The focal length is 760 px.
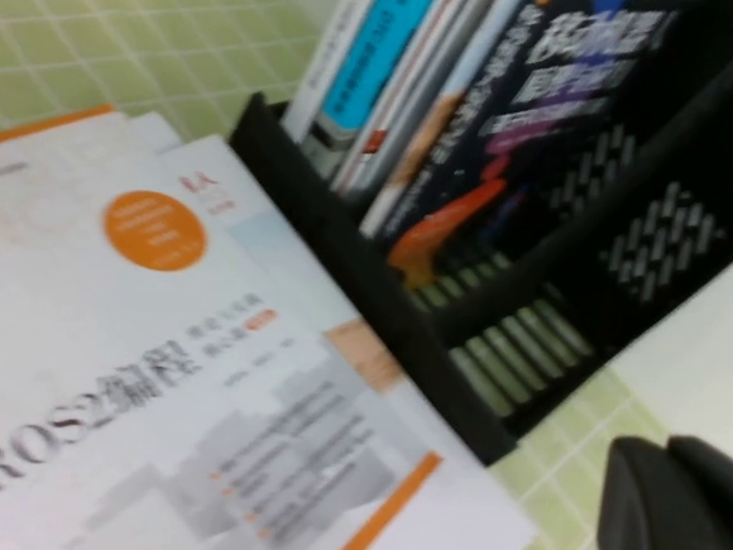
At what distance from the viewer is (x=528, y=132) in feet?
1.615

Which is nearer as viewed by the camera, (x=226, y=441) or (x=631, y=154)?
(x=226, y=441)

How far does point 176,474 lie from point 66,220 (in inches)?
5.22

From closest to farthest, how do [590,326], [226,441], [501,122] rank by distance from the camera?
[226,441], [501,122], [590,326]

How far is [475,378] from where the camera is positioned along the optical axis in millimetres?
546

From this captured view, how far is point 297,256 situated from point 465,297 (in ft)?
0.338

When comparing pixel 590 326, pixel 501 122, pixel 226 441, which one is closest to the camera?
pixel 226 441

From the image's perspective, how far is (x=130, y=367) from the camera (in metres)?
0.320

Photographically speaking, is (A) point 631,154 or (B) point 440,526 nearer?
(B) point 440,526

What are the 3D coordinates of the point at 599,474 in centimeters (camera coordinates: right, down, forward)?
(16.7, 14.3, 55.4)

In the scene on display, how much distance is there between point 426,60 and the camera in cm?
41.5

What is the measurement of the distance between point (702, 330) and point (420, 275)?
8.41 inches

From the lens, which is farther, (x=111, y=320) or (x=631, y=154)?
(x=631, y=154)

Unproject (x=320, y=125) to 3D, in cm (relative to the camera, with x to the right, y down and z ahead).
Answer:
(-2.7, -8.8, 45.2)

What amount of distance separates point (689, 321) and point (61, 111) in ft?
1.544

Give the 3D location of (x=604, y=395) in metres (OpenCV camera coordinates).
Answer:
(0.187, 0.095, 0.607)

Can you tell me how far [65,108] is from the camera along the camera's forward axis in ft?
1.661

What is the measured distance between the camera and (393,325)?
410 millimetres

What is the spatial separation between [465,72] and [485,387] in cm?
23.3

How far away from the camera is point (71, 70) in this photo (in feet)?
1.742

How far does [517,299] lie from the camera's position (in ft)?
1.947

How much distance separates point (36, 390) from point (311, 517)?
0.122 metres

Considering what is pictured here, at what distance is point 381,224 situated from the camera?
470mm
